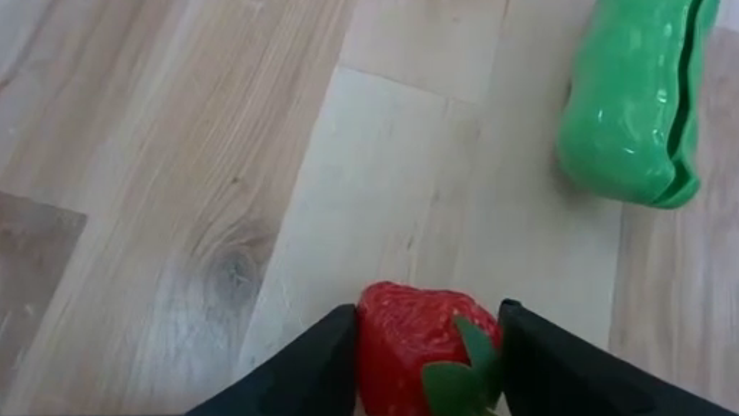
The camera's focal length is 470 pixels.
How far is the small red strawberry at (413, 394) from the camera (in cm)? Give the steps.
True span ~ 2.8 cm
Opposite edges: (363, 402), (500, 382)
Apparent span = sqrt((500 - 363)**2 + (402 - 382)**2) = 138 px
Distance = focal length * true span / apparent span = 470 * 2.8 / 138 = 9.5 cm
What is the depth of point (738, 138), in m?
0.140
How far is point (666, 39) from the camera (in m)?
0.109
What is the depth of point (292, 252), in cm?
11.4
